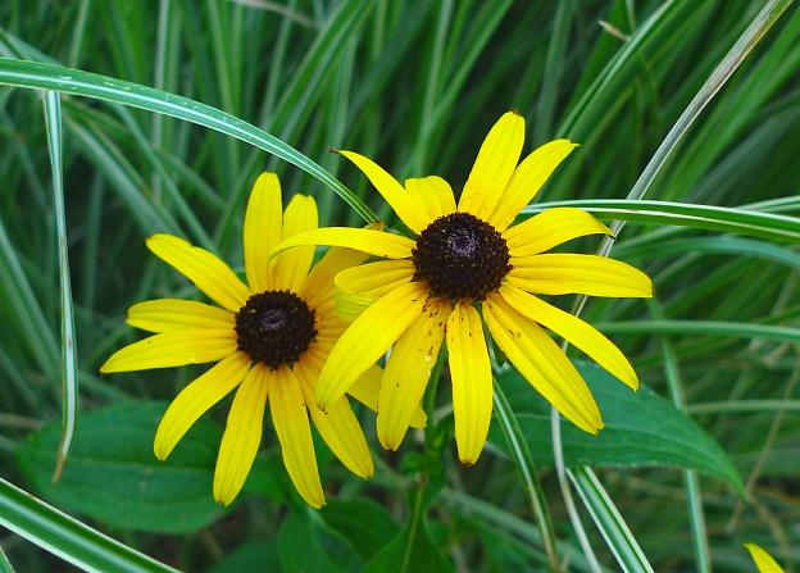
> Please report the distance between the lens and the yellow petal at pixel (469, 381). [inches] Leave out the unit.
9.2
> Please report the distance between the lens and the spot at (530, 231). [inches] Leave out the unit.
10.0
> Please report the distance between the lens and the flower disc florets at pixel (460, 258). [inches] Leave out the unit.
9.5
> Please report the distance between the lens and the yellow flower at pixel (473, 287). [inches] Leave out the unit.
9.6
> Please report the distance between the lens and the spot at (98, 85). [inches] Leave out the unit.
10.0
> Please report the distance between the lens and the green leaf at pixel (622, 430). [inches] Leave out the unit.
10.8
